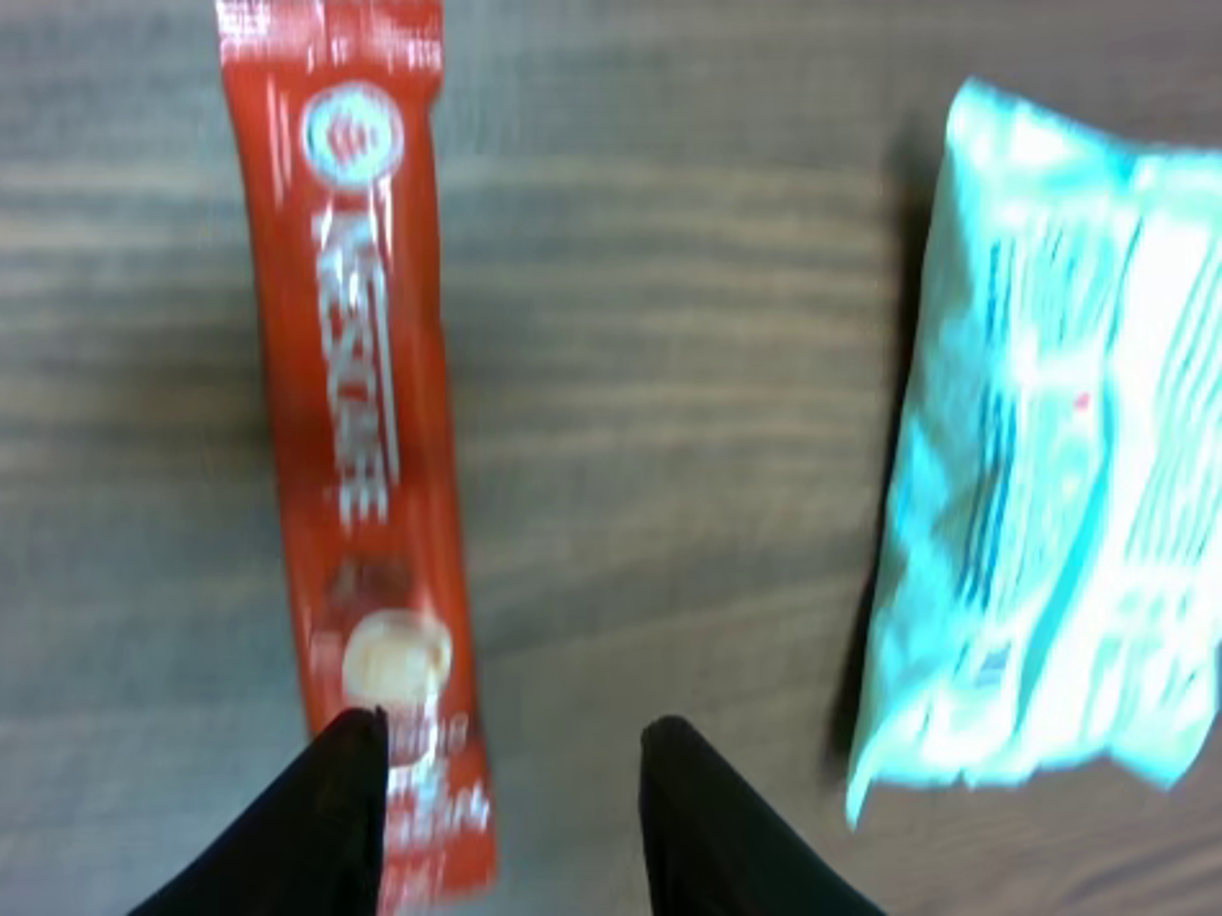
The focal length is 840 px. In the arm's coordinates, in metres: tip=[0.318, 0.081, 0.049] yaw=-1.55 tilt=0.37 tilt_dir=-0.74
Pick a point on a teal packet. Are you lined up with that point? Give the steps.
Teal packet: pixel (1125, 423)
Going straight down, the gripper lands at: (443, 605)
Gap right in the image ≈ 0.117 m
Gap up in the image ≈ 0.032 m
Image right, in the arm's axes = (cos(yaw), sin(yaw)) = (cos(-1.55), sin(-1.55)) = (0.021, -1.000)
Image up, in the arm's axes = (-sin(yaw), cos(yaw)) = (1.000, 0.021)
Move = gap right * image right + gap up * image up = 0.117 * (0.021, -1.000) + 0.032 * (1.000, 0.021) = (0.034, -0.116) m
New position = tip + move = (0.318, 0.081) + (0.034, -0.116) = (0.352, -0.035) m
Length of the move = sqrt(0.034^2 + (-0.116)^2) = 0.121 m
Lined up (within 0.02 m)? 0.121 >= 0.02, so no
